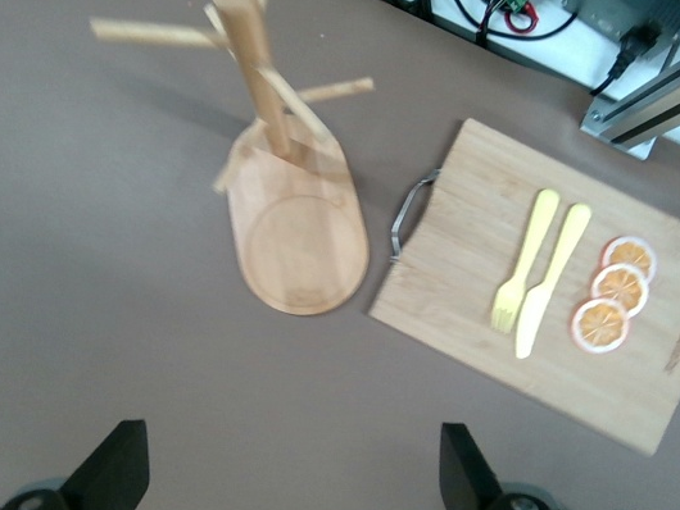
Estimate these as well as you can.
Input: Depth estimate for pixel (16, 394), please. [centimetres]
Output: 51.7 cm
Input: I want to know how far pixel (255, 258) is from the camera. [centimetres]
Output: 52.9 cm
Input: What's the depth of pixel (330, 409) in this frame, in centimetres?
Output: 52.6 cm
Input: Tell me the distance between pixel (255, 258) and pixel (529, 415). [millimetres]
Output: 336 mm
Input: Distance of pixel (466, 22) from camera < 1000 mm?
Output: Yes
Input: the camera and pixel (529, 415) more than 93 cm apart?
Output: No
